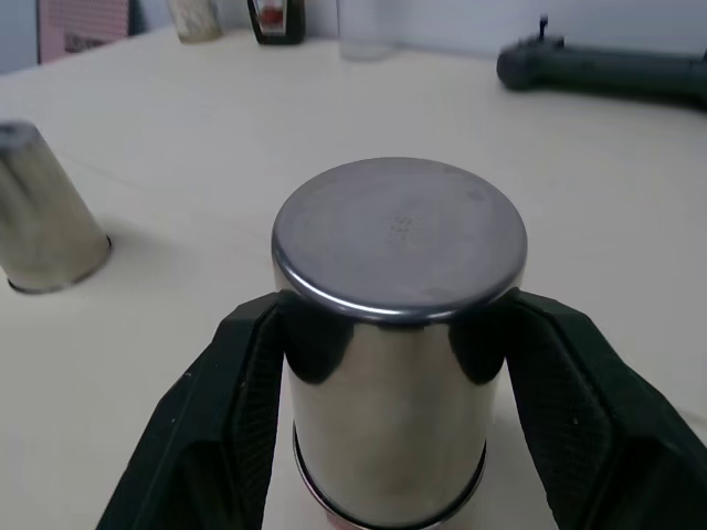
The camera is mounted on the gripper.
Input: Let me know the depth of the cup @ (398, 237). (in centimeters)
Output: 8.6 cm
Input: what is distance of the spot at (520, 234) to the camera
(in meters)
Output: 0.086 m
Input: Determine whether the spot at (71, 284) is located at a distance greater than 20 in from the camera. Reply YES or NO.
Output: NO
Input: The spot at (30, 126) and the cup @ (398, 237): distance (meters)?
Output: 0.260 m
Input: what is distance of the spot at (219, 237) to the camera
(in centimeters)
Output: 28.6 cm
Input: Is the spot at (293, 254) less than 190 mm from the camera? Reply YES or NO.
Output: YES
